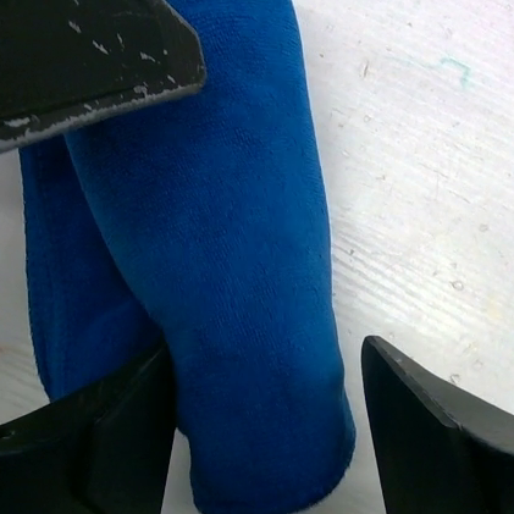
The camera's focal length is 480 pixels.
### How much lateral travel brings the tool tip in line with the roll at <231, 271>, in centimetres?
left by 1.0cm

